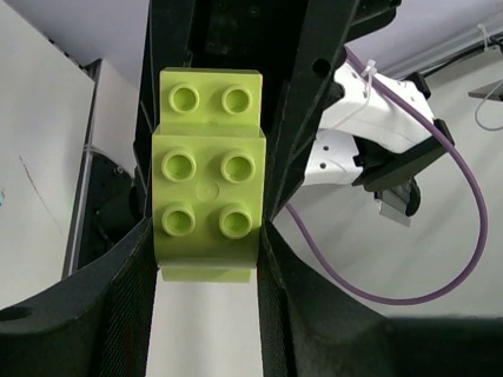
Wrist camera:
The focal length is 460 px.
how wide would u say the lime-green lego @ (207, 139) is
31 millimetres
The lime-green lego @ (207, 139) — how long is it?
About 63 millimetres, I think.
